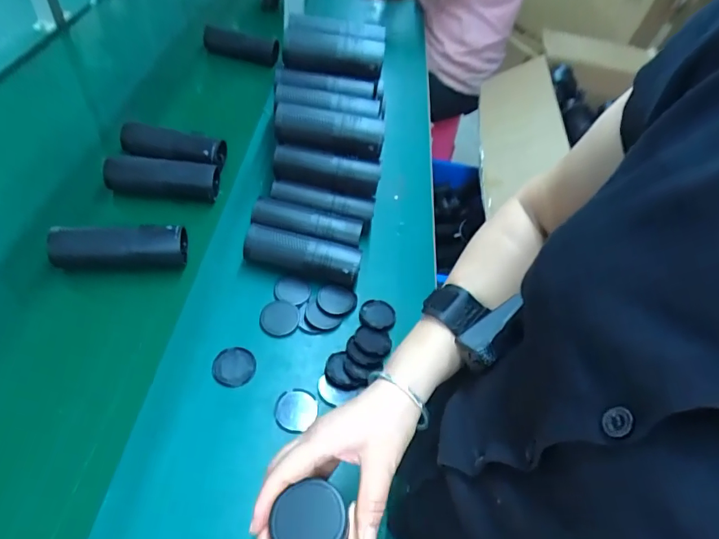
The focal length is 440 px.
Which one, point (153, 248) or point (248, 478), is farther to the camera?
point (153, 248)

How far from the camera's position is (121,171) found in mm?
670

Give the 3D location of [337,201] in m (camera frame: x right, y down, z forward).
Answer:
(-0.034, -0.105, 0.675)

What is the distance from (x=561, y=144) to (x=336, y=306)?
1.100 metres

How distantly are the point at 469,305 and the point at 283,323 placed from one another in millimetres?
289

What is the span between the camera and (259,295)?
0.607 metres

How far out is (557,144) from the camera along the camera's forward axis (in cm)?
135.7

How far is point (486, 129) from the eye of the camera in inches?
50.72

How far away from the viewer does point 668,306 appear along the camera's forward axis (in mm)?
173

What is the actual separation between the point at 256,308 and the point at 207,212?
0.773 ft

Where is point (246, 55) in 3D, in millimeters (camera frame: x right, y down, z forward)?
(-266, -506, 1030)

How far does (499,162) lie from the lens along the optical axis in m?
1.320

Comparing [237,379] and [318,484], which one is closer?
[318,484]

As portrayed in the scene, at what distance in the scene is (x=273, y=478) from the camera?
1.020 ft

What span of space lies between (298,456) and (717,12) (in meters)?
0.354

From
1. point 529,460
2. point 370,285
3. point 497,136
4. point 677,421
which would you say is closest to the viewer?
point 677,421

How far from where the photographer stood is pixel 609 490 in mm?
164

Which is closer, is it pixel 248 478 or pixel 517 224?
pixel 517 224

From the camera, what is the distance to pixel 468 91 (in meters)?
1.576

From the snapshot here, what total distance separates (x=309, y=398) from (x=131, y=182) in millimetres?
445

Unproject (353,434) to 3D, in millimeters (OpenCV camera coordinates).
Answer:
(-4, 121, 318)

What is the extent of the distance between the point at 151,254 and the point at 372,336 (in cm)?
31.8

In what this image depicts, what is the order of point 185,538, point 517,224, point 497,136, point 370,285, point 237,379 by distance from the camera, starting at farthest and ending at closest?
1. point 497,136
2. point 370,285
3. point 237,379
4. point 185,538
5. point 517,224
